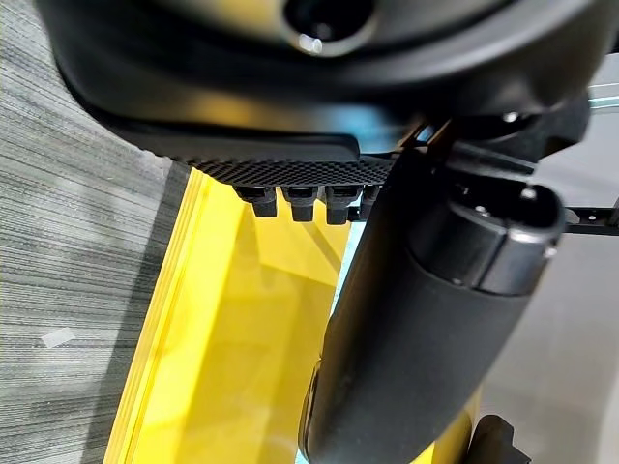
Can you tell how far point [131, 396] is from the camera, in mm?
roughly 451 mm

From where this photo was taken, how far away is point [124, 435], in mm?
roughly 439 mm

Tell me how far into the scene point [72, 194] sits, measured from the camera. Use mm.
roughly 504 mm

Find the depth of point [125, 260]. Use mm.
roughly 581 mm

